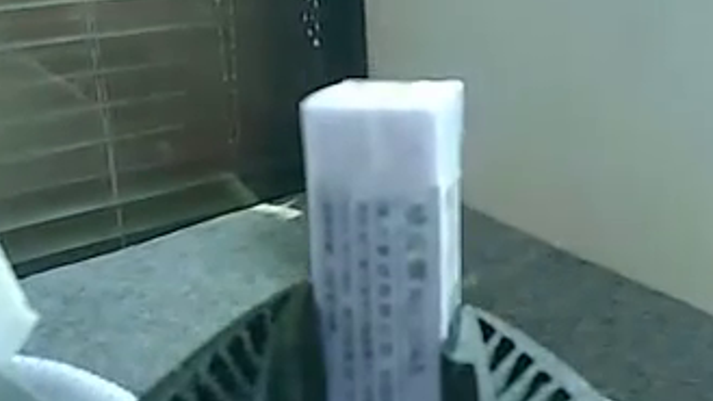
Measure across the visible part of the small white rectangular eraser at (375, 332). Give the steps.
Actual span ≈ 1.6 cm
Edge pixels: (321, 332), (451, 332)
Apparent span = 451 - 321 = 130 px
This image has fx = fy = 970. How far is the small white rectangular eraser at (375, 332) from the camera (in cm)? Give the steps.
Depth = focal length · actual span / apparent span = 970 · 1.6 / 130 = 11.9 cm
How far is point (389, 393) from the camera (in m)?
0.120
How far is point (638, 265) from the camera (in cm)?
53.1
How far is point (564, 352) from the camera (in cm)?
47.2
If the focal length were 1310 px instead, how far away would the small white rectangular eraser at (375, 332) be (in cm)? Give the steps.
Depth = focal length · actual span / apparent span = 1310 · 1.6 / 130 = 16.1 cm
